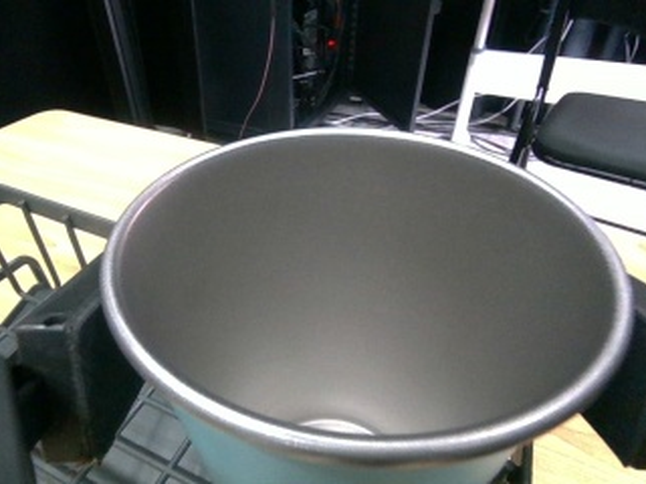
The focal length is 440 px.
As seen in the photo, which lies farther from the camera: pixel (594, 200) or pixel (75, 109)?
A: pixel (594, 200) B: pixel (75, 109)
A
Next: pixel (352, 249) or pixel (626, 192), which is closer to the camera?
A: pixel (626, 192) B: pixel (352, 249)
B
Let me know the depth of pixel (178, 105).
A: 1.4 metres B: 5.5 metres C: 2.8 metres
A
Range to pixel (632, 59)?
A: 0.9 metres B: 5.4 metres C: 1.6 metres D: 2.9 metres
C
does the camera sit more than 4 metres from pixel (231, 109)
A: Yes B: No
B
